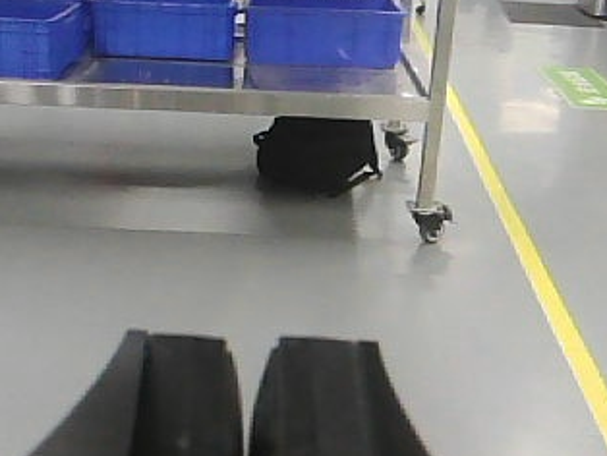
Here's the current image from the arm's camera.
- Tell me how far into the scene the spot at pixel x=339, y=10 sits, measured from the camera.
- 2.65 m
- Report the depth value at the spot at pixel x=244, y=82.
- 2.43 m
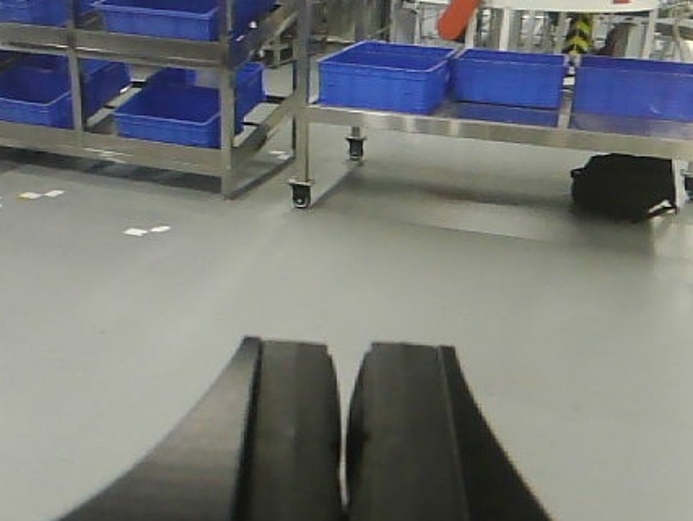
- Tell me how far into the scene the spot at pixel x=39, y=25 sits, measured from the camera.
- 2.89 m
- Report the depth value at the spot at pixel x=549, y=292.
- 2.33 m
